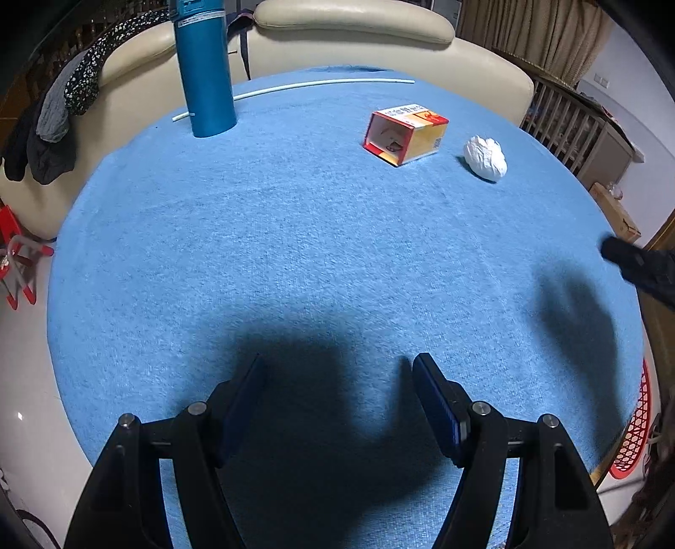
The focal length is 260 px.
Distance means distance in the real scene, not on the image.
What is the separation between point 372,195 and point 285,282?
0.354ft

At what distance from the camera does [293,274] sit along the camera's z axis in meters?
0.160

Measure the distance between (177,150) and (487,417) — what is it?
38.1 cm

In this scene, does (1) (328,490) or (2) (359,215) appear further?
(2) (359,215)

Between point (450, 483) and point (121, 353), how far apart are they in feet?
0.686

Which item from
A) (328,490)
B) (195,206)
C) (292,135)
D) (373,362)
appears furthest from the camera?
(292,135)

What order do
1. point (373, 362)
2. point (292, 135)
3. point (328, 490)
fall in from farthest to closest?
point (292, 135), point (373, 362), point (328, 490)

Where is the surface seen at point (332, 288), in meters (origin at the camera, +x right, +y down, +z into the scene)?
(-0.002, -0.001, 0.157)

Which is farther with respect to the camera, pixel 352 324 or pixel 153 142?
pixel 153 142

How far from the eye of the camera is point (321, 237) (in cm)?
17.7

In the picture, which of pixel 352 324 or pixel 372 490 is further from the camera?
pixel 352 324

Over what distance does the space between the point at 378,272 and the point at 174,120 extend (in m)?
0.442

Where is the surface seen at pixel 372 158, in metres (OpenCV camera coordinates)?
(0.036, -0.133, 0.238)

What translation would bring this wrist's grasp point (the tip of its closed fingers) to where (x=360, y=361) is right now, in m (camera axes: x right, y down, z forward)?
(0.013, 0.003, 0.003)

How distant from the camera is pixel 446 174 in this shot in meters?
0.237

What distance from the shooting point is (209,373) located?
123 mm

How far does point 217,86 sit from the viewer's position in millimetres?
218

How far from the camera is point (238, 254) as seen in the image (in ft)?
0.546

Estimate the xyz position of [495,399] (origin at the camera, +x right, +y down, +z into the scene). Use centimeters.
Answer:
(9.5, 6.5, 12.3)

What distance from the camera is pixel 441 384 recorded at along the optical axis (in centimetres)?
8.8

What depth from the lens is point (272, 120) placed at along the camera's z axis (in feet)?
0.938

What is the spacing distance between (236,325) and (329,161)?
17.9 centimetres

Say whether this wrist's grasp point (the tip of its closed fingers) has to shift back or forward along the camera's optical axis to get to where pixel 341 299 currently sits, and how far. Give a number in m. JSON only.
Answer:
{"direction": "forward", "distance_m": 0.022}

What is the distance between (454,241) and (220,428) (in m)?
0.192

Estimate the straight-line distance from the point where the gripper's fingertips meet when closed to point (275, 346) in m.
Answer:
0.034

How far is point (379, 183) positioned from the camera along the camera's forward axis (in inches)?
8.49

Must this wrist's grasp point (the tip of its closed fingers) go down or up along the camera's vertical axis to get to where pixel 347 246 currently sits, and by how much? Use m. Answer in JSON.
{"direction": "up", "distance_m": 0.064}
